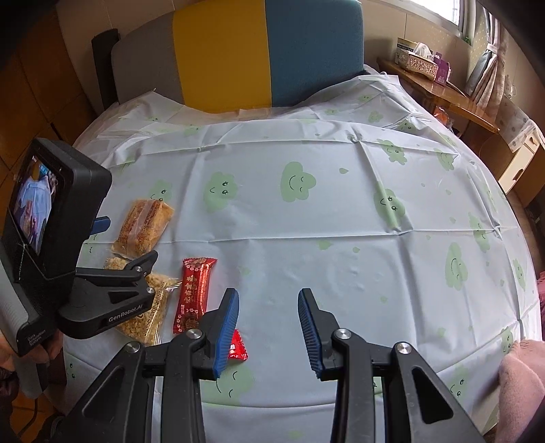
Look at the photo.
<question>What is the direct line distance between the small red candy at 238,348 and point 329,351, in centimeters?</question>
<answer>Roughly 12 cm.</answer>
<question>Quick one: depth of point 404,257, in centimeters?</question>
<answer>Depth: 20 cm.</answer>
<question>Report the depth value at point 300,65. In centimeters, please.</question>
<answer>About 58 cm from the camera.</answer>
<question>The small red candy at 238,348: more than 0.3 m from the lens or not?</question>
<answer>No</answer>
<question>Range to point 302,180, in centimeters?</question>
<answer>About 26 cm from the camera.</answer>
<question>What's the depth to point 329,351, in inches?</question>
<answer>It's 3 in away.</answer>
